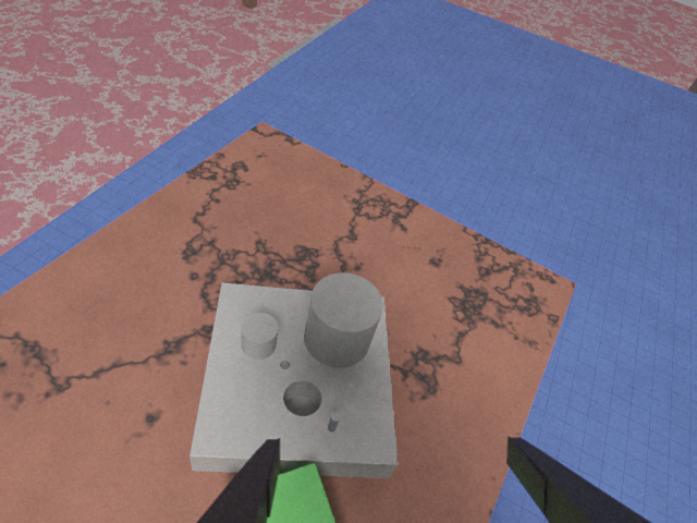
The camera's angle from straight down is 43 degrees.
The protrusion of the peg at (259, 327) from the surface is 0.9 inches.
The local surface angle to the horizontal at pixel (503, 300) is 0 degrees.
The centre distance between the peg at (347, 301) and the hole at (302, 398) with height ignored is 2.4 inches.
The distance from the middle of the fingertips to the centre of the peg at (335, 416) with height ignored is 3.6 inches.
